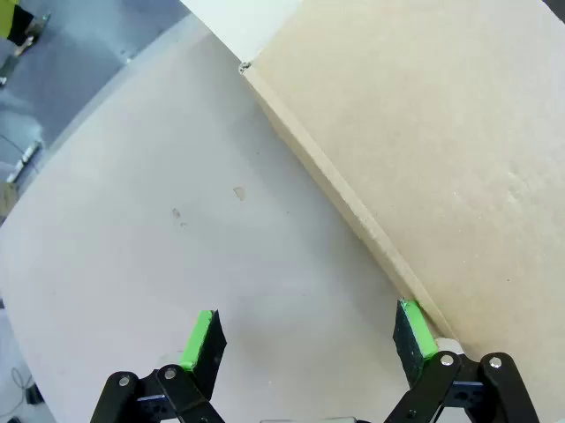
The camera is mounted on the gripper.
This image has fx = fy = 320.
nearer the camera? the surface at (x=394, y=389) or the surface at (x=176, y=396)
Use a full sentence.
Between the surface at (x=394, y=389) and the surface at (x=176, y=396), the lens is nearest to the surface at (x=176, y=396).
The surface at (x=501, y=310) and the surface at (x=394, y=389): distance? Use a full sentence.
The surface at (x=501, y=310) and the surface at (x=394, y=389) are 14.5 cm apart.
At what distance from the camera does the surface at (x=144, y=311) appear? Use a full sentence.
Along the camera's viewing axis, the surface at (x=144, y=311) is 26.2 cm out.
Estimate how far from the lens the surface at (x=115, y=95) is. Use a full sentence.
Measured from the camera, the surface at (x=115, y=95) is 30.2 cm away.
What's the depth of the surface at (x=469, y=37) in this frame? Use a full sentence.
In this image, the depth of the surface at (x=469, y=37) is roughly 9.5 cm.
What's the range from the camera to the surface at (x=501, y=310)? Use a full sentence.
From the lens, the surface at (x=501, y=310) is about 10.5 cm away.
